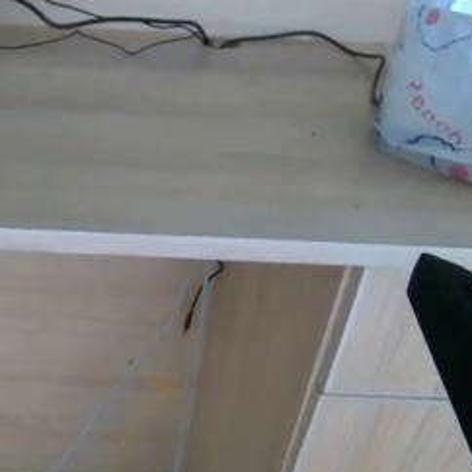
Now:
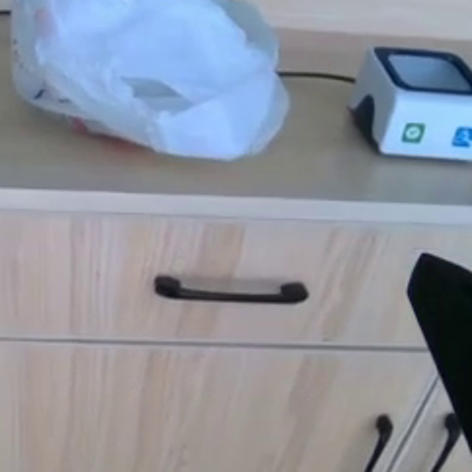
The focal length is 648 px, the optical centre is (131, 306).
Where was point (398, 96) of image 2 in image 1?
out of view
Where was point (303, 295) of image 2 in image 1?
out of view
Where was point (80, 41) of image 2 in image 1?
out of view
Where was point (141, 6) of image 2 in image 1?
out of view
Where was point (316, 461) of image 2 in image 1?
out of view
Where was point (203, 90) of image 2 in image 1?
out of view
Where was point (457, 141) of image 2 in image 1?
out of view
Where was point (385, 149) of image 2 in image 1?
out of view
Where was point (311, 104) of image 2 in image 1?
out of view
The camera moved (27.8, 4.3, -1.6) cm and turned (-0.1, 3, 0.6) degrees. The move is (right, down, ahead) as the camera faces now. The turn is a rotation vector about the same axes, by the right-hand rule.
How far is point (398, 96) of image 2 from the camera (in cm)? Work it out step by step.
Match in image 1: out of view, so can't triangulate
Estimated depth ≈ 54.9 cm
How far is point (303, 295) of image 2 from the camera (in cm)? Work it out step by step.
Match in image 1: out of view, so can't triangulate
Estimated depth ≈ 54.7 cm
